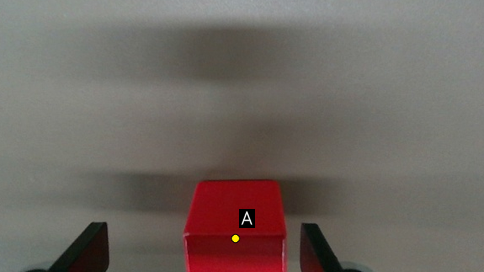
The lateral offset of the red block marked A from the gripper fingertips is 15 millimetres to the right.
